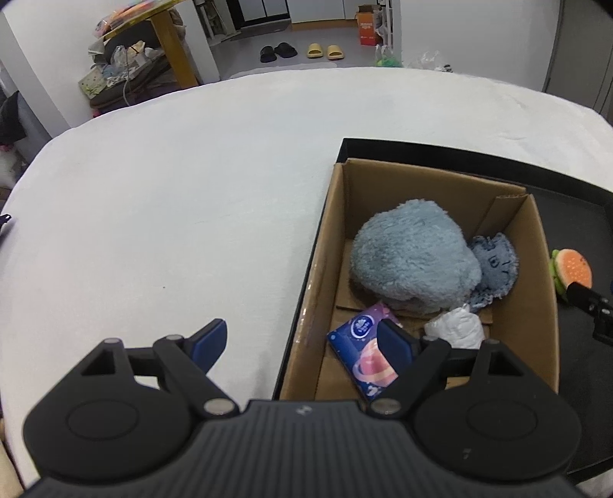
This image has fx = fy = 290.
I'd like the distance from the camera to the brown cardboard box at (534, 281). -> 14.2cm, roughly.
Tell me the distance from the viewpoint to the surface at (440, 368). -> Roughly 7.7cm.
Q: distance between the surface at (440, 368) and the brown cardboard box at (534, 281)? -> ~13.0cm
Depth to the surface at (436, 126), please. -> 35.9cm, roughly.
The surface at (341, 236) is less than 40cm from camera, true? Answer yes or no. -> yes
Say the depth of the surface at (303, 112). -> 41.7cm, roughly.
